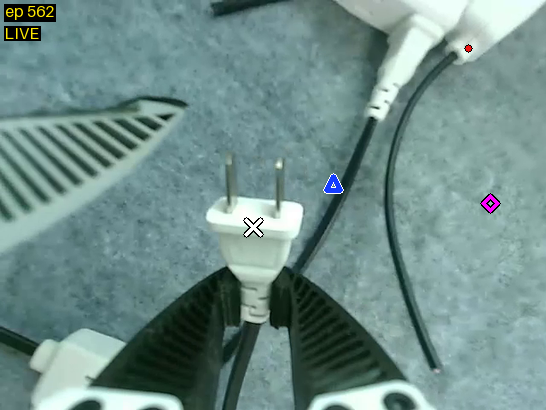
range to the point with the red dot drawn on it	14.8 cm
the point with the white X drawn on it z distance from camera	9.6 cm
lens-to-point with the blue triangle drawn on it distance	16.1 cm
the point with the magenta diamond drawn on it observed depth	16.5 cm
